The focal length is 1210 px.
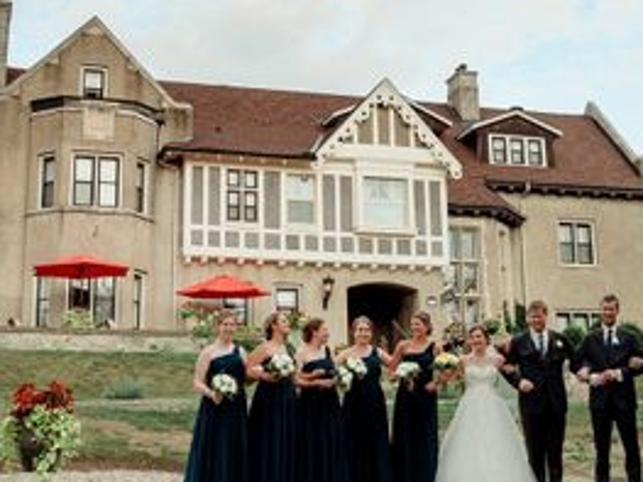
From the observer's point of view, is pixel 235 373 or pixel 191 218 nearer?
pixel 235 373

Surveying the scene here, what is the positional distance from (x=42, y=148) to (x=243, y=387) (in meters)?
26.6

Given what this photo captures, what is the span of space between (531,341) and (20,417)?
7.27 metres

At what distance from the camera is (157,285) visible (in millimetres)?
39543

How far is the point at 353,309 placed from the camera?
42844 millimetres

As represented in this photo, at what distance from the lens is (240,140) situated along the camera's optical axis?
41730 millimetres

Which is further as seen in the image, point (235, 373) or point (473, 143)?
point (473, 143)

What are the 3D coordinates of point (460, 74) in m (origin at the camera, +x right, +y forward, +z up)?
(5.80, 49.73, 6.92)

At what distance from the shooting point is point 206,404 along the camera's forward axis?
44.1 ft

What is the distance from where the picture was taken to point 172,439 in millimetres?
21147

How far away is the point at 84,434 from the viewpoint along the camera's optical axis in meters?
20.8

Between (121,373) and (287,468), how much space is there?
17.6 metres

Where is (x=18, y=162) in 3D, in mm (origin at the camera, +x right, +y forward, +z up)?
(-9557, 38633, 2488)

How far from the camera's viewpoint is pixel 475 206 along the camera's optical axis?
142ft

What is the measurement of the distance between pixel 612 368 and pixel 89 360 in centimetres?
2036

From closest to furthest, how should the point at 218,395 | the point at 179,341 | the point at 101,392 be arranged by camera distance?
the point at 218,395
the point at 101,392
the point at 179,341

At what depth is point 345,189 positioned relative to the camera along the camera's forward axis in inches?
1647

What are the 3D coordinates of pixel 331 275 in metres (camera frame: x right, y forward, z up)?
(0.35, 41.19, -1.16)

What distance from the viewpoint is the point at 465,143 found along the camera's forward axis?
47.7 meters

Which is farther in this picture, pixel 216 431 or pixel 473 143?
pixel 473 143

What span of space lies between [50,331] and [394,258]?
13194 mm

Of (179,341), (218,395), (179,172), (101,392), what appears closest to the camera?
(218,395)

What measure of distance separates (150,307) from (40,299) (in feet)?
11.3
